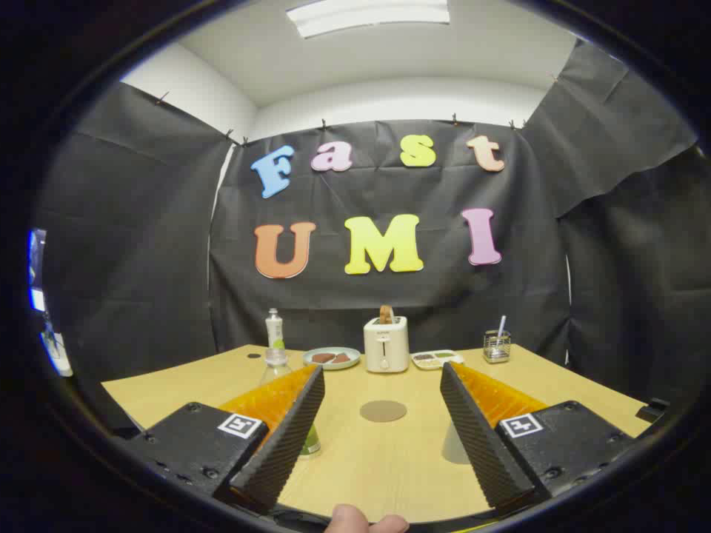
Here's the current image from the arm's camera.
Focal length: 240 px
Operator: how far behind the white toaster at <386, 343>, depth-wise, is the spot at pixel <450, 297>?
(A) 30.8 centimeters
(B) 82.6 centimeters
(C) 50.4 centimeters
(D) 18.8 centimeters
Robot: (A) 30.8 centimeters
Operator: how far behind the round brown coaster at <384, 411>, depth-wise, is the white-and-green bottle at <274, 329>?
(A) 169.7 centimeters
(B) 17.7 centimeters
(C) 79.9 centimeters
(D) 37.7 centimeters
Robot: (D) 37.7 centimeters
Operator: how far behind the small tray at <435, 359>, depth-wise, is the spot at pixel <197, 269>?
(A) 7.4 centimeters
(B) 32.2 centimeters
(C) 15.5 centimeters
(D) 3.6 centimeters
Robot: (B) 32.2 centimeters
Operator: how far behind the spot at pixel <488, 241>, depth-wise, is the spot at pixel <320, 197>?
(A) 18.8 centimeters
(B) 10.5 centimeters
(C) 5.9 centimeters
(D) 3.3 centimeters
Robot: (A) 18.8 centimeters
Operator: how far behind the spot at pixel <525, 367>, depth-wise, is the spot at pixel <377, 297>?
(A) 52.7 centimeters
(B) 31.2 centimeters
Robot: (A) 52.7 centimeters
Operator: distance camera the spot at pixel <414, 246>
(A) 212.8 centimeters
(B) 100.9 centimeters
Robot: (B) 100.9 centimeters
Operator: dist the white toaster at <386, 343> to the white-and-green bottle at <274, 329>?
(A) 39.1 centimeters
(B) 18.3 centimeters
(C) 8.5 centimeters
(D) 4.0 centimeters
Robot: (A) 39.1 centimeters
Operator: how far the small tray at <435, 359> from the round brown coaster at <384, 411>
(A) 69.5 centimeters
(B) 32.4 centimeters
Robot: (B) 32.4 centimeters
